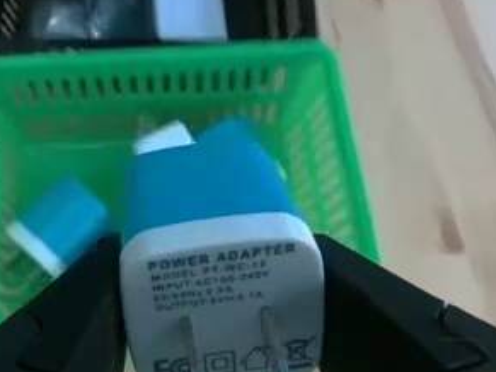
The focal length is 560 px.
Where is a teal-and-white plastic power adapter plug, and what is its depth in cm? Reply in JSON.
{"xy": [210, 265], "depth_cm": 8.5}
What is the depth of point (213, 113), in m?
0.26
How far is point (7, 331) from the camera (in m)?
0.07
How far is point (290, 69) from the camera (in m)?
0.23
